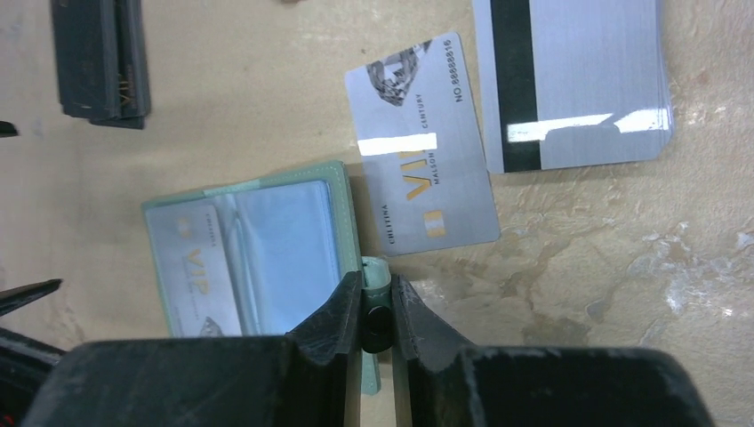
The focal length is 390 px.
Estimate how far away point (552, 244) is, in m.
0.149
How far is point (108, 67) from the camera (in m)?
0.228
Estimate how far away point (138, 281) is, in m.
0.261
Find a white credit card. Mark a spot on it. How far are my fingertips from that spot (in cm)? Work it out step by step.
Where the fingertips would meet: at (379, 287), depth ≈ 14.8 cm
White credit card: at (409, 91), depth ≈ 16.3 cm
Ahead = object depth - fingertip depth = 16.3 - 14.8 = 1.5 cm
Right of the fingertips ≈ 1.3 cm
Down from the fingertips ≈ -8.0 cm
Total distance = √(ahead² + right² + down²) = √(1.5² + 1.3² + (-8.0)²) = 8.2 cm
